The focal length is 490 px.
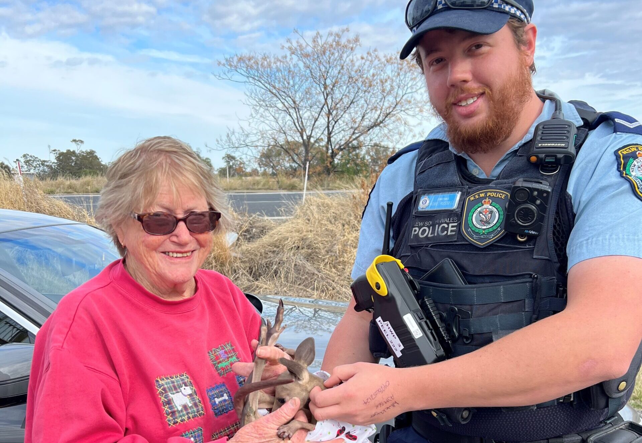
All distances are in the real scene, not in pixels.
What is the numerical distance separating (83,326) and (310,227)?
663cm

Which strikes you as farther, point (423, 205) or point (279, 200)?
point (279, 200)

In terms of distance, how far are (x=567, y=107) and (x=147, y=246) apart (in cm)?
150

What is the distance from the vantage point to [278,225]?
875 centimetres

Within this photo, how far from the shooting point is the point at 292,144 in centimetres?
1792

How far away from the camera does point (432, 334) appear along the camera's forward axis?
1.60m

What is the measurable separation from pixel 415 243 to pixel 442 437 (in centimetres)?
66

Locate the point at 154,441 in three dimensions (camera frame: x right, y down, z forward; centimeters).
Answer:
(-50, 67, 150)

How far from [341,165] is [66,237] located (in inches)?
577

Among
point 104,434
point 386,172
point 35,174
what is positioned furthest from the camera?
point 35,174

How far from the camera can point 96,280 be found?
1.63 metres

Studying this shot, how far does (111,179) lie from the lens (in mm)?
1722

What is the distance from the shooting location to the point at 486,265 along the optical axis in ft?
5.17

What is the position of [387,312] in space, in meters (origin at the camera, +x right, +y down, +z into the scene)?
(0.22, 0.30, 1.65)

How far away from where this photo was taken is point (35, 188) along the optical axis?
8.95 metres

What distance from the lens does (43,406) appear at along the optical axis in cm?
132

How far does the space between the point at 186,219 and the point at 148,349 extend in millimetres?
440

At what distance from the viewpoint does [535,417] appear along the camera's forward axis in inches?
58.0

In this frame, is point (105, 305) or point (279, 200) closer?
point (105, 305)

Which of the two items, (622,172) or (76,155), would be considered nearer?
(622,172)

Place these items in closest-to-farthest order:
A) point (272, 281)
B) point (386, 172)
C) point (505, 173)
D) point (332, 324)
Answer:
point (505, 173) < point (386, 172) < point (332, 324) < point (272, 281)

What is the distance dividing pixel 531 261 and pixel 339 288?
5.50m

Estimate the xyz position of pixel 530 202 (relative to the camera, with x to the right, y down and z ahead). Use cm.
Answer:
(63, -6, 149)
